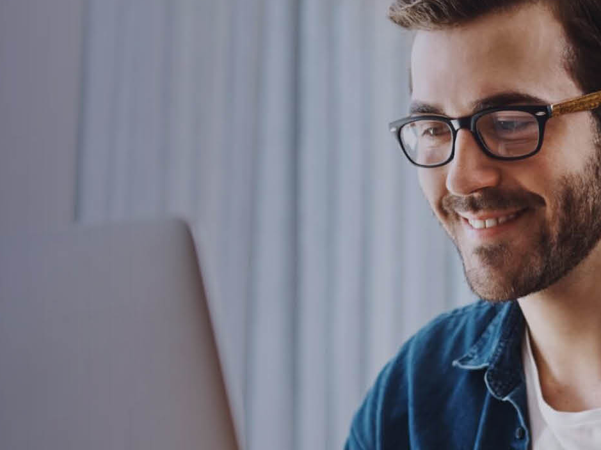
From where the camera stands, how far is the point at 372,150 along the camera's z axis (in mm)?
3485

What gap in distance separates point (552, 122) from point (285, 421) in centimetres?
189

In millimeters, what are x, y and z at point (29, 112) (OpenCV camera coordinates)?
(-528, -219, 2547)

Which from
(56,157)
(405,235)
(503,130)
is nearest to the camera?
(503,130)

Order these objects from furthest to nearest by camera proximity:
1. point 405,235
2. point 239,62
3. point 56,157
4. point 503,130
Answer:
point 405,235 > point 239,62 > point 56,157 > point 503,130

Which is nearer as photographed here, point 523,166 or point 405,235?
point 523,166

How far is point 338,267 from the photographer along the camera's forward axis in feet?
10.9

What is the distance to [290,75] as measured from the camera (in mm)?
3226

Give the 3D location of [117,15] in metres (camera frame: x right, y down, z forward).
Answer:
(-0.39, -0.45, 2.77)

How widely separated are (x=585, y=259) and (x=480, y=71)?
9.0 inches

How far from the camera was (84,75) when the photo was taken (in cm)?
268

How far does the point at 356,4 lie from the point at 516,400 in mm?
2273

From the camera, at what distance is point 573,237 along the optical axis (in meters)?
1.31

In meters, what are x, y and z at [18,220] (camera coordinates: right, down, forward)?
(-0.54, -0.01, 2.49)

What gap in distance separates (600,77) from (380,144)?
7.04ft

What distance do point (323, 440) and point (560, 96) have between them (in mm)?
2013

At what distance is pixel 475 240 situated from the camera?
4.26ft

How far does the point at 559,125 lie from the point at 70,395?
75cm

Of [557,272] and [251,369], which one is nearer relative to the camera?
[557,272]

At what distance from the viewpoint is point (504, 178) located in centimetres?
128

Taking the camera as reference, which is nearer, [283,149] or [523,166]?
[523,166]

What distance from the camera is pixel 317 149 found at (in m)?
3.27

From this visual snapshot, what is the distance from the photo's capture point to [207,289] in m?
0.72
